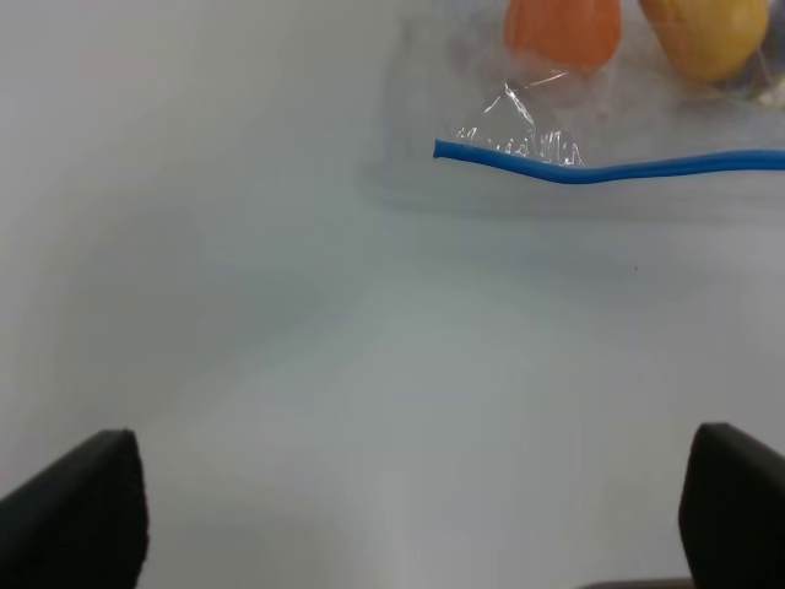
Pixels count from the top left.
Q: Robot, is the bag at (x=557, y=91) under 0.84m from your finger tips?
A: yes
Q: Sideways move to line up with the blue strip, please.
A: right 0.216m
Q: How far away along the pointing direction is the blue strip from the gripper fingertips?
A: 0.384m
